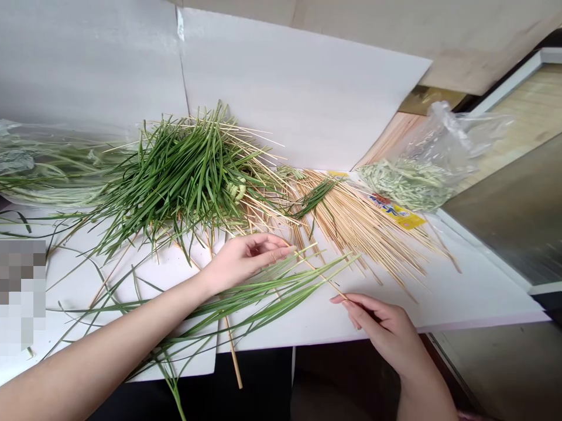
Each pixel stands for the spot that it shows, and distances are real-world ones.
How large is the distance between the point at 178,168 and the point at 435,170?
569 mm

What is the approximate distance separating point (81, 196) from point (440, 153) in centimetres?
76.7

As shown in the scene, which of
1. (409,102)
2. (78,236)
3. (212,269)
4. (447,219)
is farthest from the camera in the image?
(447,219)

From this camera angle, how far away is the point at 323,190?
520mm

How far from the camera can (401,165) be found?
0.523m

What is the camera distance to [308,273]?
0.859 feet

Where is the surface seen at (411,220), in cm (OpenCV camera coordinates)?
(33.1, 3.5, 50.8)

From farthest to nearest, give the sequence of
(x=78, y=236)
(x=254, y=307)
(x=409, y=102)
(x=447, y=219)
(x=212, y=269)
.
1. (x=447, y=219)
2. (x=409, y=102)
3. (x=78, y=236)
4. (x=254, y=307)
5. (x=212, y=269)

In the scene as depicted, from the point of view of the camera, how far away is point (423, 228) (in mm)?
494

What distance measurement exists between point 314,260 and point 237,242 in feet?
0.619

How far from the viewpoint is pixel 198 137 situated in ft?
1.216

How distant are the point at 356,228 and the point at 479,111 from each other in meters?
0.471

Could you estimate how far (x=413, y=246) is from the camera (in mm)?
436

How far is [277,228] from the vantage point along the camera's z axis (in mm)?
399

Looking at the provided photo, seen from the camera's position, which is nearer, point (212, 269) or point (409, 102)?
point (212, 269)

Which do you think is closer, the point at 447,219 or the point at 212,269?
the point at 212,269

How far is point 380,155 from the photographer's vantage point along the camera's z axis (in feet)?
2.072

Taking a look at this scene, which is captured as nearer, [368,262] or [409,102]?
[368,262]

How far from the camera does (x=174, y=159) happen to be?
0.337 metres

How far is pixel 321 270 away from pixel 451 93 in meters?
0.745

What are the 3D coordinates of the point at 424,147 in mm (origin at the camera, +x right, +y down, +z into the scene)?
(334, -194, 473)

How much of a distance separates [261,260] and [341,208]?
322mm

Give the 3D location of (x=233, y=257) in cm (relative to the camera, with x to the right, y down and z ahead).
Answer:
(-5.8, 7.7, 22.1)
